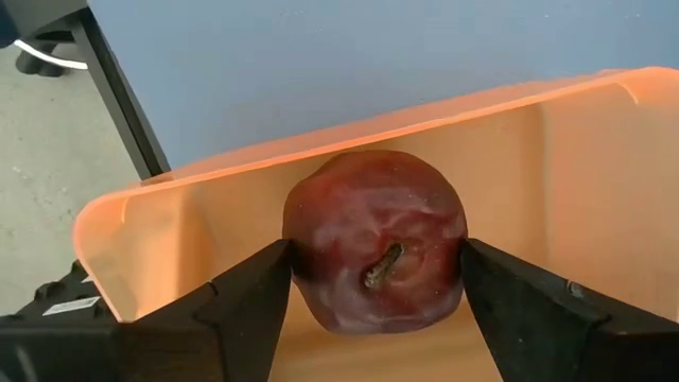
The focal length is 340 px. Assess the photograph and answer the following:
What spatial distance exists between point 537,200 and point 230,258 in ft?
0.512

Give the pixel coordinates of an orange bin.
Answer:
(594, 159)

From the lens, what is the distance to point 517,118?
0.154 meters

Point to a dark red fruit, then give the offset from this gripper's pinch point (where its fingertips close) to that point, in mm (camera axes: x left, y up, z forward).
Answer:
(373, 239), offset (2, 5, -13)

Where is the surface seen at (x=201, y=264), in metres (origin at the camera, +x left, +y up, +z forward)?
(0.067, -0.035, 0.162)

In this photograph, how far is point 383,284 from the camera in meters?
0.098

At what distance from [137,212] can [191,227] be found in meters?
0.038

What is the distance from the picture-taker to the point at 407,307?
0.328 ft

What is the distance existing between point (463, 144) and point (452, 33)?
4.9 cm

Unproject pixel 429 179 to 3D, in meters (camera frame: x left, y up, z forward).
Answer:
(-0.026, 0.004, 0.103)

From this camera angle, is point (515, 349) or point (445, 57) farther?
point (445, 57)

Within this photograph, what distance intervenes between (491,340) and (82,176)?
3.748 feet

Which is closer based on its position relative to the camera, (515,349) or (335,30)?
(515,349)

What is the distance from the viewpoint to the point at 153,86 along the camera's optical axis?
15.8 centimetres

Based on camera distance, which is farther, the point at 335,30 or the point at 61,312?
the point at 61,312

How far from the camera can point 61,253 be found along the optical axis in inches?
40.91

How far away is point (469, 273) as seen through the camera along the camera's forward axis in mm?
98

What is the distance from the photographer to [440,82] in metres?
0.155

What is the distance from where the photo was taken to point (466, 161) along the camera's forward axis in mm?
162
